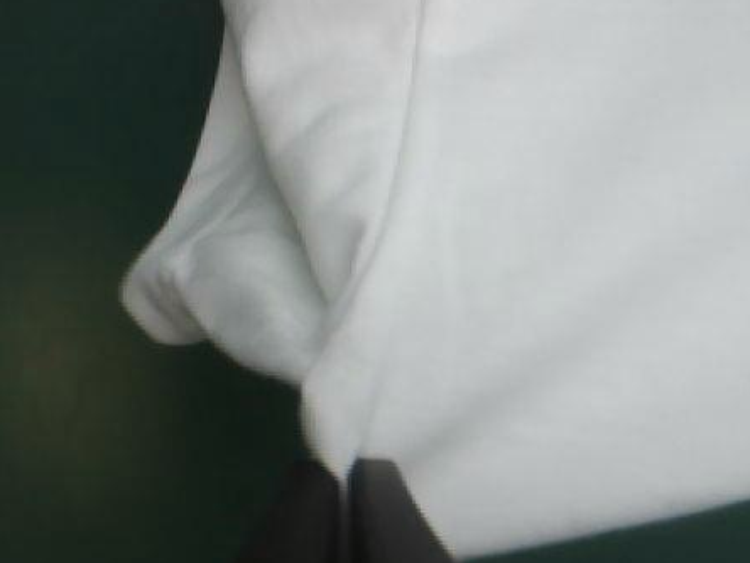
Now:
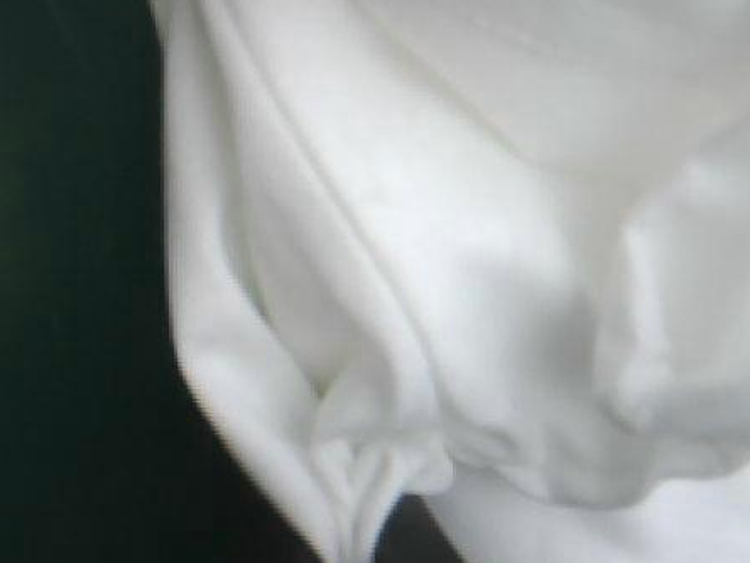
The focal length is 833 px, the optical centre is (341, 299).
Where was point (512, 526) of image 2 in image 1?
out of view
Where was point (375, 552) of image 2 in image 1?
on the gripper
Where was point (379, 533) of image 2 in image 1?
on the gripper
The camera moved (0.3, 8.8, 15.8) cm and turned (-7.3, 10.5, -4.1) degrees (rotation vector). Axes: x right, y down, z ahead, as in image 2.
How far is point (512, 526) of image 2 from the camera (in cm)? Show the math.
In image 1: out of view, so can't triangulate
Estimated depth ≈ 13.8 cm
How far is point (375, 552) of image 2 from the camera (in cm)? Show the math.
In image 1: it moves with the camera, so can't triangulate
Estimated depth ≈ 9.1 cm
